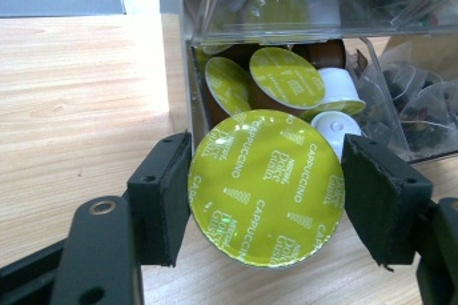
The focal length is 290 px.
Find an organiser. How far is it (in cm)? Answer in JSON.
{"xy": [430, 63], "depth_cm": 27.4}
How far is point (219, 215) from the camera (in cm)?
8.3
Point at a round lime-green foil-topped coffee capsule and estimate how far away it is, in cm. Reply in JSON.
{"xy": [266, 183], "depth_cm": 8.6}
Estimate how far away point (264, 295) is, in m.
0.194
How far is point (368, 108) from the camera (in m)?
0.231
